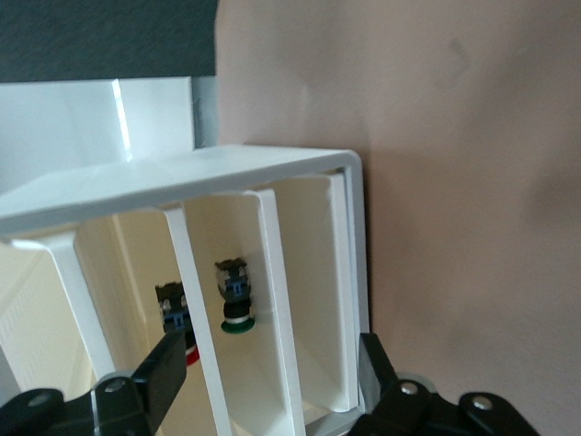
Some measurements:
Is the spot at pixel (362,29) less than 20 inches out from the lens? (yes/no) Yes
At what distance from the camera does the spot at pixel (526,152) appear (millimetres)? About 182 millimetres
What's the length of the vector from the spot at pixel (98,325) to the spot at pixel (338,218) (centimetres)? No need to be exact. About 20 centimetres
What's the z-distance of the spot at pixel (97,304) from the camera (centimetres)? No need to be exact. About 25 centimetres
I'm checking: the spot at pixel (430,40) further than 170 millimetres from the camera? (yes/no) Yes
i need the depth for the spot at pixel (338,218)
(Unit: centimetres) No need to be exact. About 32 centimetres
